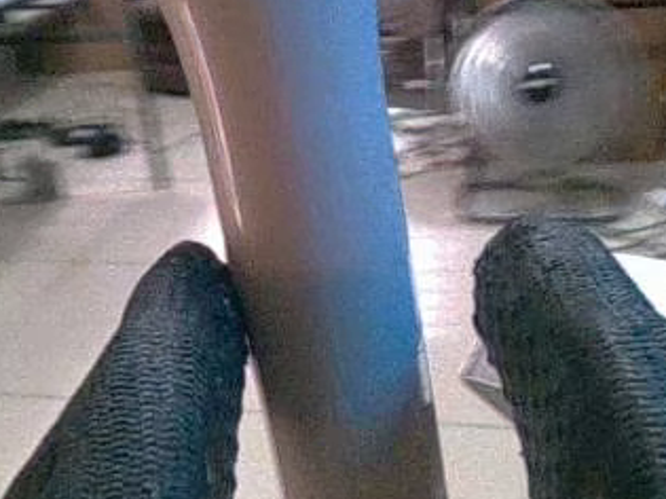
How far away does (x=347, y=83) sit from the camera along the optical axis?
8.3 cm

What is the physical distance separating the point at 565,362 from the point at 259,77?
3.9 centimetres

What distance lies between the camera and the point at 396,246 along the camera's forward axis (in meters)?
0.093

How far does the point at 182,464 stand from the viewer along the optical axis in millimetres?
64

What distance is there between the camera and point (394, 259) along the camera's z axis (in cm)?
9.3

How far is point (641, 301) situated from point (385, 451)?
34 mm

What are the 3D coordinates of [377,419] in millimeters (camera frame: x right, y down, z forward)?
(5, 19, 97)

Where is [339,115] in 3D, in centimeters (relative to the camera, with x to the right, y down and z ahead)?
(0.1, -1.3, 8.3)

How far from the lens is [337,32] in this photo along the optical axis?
0.264 feet

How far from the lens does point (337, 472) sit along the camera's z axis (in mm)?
98

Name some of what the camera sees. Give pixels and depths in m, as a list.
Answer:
- grip (294, 250): 0.088 m

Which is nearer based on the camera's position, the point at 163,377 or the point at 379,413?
the point at 163,377

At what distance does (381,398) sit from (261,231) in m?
0.024

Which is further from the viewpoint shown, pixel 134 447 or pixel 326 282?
pixel 326 282

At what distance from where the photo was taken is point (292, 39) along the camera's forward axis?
0.079 metres

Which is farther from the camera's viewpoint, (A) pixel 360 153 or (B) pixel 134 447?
(A) pixel 360 153

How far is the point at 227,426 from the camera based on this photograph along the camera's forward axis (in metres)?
0.078
